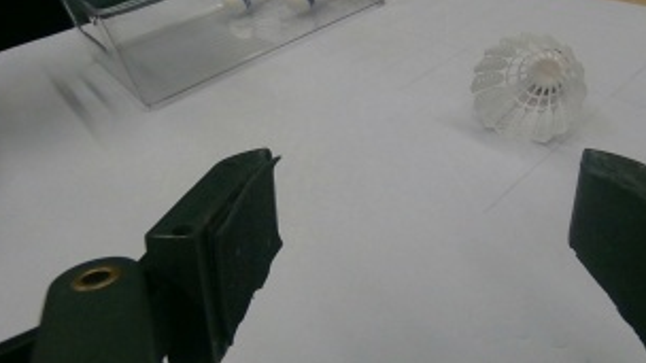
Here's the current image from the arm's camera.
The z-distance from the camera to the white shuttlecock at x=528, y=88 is 25.9cm.
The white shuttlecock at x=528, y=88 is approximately 6.1cm in width.
